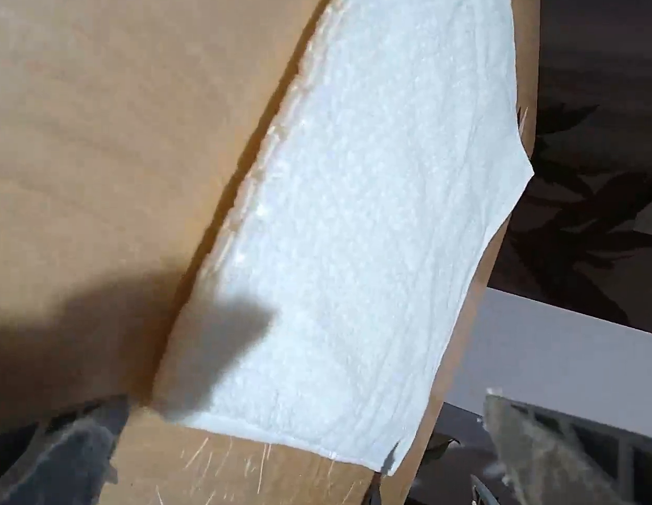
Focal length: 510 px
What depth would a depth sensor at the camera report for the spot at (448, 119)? The distance from the camera to the spot at (448, 119) comes out to 278 millimetres.
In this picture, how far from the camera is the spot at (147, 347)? The z-distance from the camera to the spot at (147, 347) is 132 millimetres.
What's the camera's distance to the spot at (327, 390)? The distance between the lens and the spot at (327, 390) is 226 millimetres.
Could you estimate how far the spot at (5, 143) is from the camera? The photo places the spot at (5, 143) at a depth of 87 millimetres.
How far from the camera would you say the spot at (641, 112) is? Measured from the camera, the spot at (641, 112) is 1149 millimetres away.
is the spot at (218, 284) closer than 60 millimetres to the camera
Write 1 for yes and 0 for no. 0
